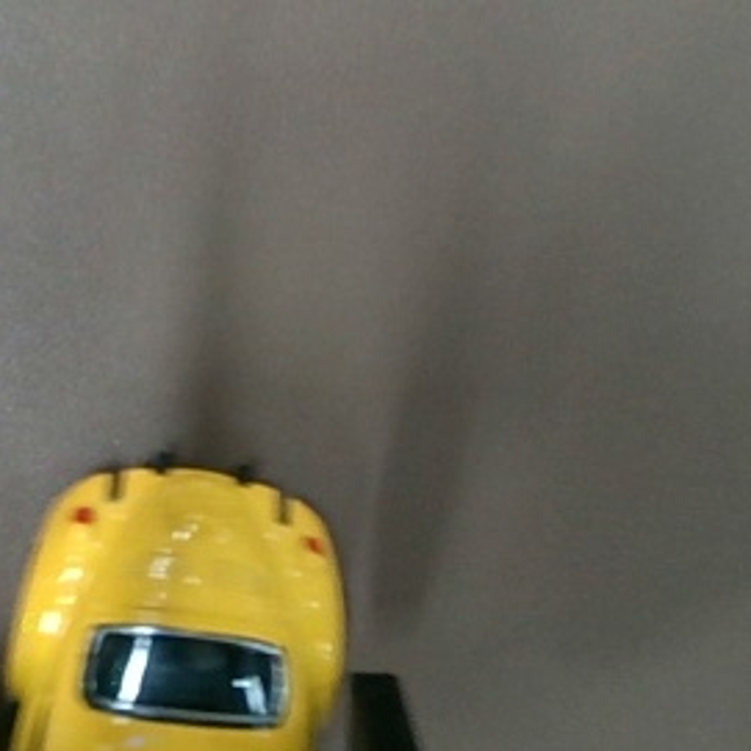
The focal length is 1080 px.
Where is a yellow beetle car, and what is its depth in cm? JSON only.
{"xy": [167, 713], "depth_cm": 13.5}
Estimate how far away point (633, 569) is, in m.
0.17
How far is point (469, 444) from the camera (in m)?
0.17
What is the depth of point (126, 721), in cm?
13.4
